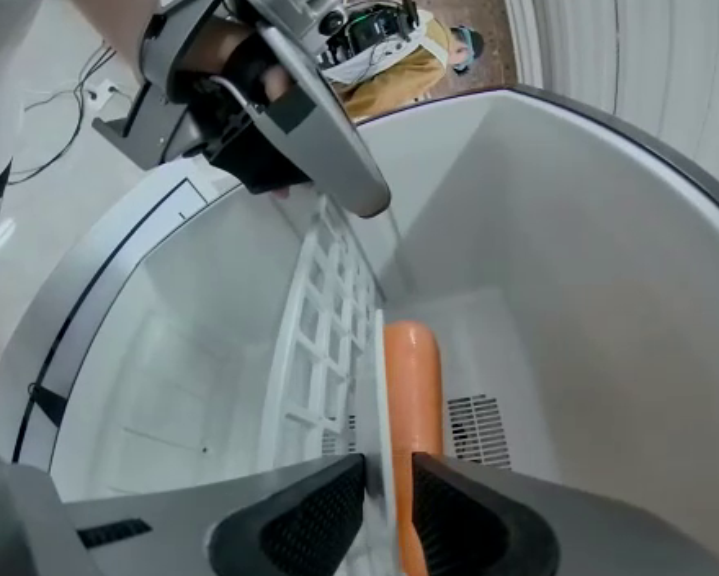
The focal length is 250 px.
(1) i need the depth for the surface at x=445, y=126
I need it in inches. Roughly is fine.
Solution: 7 inches
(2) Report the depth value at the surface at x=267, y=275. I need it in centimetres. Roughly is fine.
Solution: 26 centimetres
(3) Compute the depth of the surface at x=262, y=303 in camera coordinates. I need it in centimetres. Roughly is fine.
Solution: 29 centimetres
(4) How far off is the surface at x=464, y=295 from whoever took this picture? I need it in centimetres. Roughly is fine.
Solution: 28 centimetres
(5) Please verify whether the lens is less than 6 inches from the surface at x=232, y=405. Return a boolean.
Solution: false
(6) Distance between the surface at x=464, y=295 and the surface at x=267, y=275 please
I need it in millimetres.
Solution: 224 millimetres
